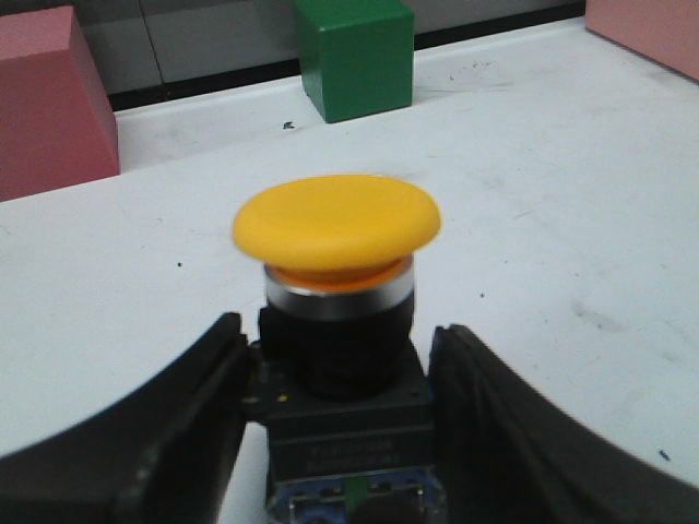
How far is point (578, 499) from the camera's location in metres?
0.063

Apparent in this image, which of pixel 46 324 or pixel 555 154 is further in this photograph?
pixel 555 154

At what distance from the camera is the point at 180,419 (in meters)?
0.077

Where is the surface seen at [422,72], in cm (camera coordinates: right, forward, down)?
(4.3, 32.0, -9.9)

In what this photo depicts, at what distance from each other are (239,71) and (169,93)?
0.043 metres

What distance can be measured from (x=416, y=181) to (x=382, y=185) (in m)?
0.121

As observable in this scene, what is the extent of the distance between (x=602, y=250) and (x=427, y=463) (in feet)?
0.400

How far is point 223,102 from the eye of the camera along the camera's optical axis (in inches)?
11.88

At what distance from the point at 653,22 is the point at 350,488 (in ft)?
1.002

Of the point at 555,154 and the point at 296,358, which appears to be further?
the point at 555,154

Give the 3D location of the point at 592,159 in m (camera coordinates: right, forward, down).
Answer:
(0.108, 0.241, -0.035)

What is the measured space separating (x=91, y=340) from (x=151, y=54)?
183 mm

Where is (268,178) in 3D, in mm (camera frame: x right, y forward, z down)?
(-37, 243, -27)

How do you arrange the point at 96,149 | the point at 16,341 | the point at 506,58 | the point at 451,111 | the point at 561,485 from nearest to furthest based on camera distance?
the point at 561,485
the point at 16,341
the point at 96,149
the point at 451,111
the point at 506,58

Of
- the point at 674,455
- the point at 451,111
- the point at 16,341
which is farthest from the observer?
the point at 451,111

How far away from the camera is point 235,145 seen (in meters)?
0.267

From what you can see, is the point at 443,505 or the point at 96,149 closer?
the point at 443,505

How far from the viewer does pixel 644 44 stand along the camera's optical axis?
0.308 meters

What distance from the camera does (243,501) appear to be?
0.435 feet

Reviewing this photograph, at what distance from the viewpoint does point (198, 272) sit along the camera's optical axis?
19.8 cm

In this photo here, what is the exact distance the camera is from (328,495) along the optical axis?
10.6cm

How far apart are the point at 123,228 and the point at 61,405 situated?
0.083m

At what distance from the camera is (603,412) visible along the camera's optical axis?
146 millimetres
